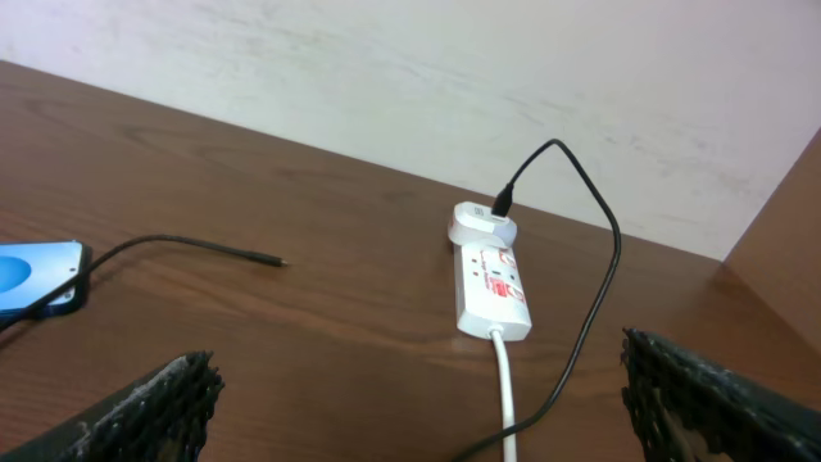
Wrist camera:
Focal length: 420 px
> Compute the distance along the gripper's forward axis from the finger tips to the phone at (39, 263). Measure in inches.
about 6.9 in
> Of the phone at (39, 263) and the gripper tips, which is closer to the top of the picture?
the phone at (39, 263)
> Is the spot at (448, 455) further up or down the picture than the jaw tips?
down
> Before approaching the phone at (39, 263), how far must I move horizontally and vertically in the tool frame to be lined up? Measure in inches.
10.0 in left; 2.7 in down
